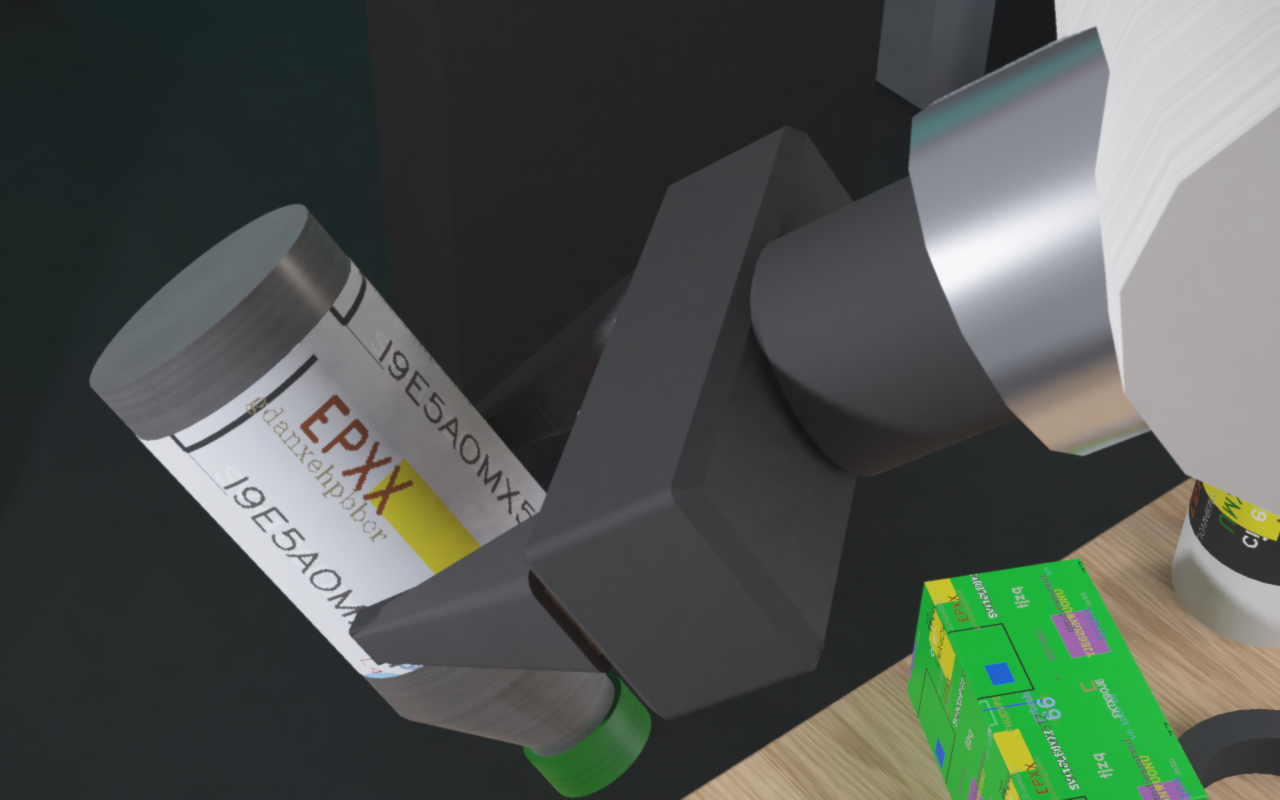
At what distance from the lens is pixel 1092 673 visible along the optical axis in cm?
75.6

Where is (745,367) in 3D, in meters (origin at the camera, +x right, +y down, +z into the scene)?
(0.020, -0.006, 0.371)

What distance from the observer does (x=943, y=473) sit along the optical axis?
7.431ft

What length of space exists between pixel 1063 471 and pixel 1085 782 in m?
1.591

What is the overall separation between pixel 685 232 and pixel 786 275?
0.186 ft

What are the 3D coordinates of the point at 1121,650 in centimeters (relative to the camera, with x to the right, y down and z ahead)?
(19.2, 10.0, 76.5)

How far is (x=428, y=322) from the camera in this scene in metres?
2.099

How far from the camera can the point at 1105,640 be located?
76.8 centimetres

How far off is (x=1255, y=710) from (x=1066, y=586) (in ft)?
0.323

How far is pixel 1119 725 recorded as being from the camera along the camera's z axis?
73.6 centimetres

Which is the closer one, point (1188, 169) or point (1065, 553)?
point (1188, 169)

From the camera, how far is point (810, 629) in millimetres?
354

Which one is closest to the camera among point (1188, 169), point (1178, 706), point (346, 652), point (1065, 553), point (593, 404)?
point (1188, 169)

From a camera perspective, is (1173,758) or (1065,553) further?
(1065,553)

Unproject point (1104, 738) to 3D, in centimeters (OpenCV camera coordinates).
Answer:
(17.7, 12.9, 73.2)

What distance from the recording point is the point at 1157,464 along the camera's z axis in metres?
2.282

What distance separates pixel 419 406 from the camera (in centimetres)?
42.1

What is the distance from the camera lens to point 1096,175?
1.071ft

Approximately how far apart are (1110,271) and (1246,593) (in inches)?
22.40

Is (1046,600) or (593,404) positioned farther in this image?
(1046,600)

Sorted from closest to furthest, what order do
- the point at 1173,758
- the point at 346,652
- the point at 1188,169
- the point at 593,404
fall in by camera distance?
the point at 1188,169 < the point at 593,404 < the point at 346,652 < the point at 1173,758

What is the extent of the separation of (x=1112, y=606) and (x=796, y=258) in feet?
1.800

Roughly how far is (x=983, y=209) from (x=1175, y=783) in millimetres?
439
